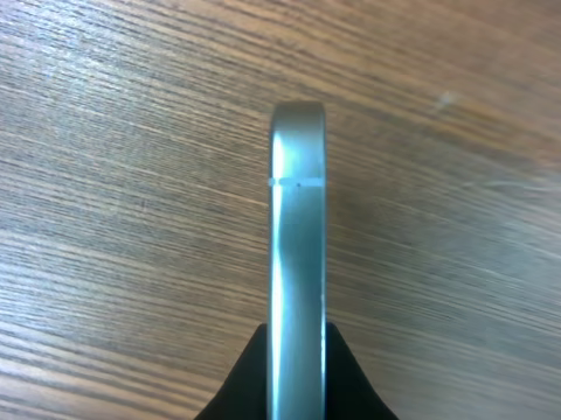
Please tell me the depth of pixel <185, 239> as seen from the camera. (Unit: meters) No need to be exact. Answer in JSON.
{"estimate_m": 0.14}
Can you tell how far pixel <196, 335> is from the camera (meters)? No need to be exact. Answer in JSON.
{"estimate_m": 0.15}
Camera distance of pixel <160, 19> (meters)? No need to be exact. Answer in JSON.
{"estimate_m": 0.13}
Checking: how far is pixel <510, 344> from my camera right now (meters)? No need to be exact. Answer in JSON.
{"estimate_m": 0.16}
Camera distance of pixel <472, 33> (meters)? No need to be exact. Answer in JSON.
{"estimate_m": 0.13}
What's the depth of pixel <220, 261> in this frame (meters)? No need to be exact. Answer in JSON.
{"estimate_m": 0.15}
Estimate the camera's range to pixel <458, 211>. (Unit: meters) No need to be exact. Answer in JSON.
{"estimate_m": 0.15}
